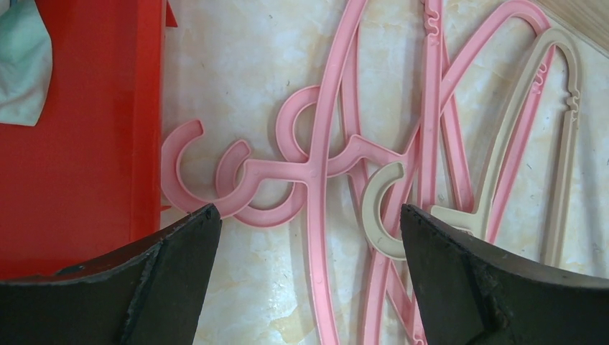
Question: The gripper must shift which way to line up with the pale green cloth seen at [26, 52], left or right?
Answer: I'm going with left.

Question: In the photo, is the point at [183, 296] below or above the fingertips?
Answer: In the photo, the point at [183, 296] is below the fingertips.

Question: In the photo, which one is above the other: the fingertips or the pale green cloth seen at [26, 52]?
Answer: In the photo, the pale green cloth seen at [26, 52] is above the fingertips.

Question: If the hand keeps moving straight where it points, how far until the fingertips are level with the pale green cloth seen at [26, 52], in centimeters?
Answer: 13.1 centimeters or so.

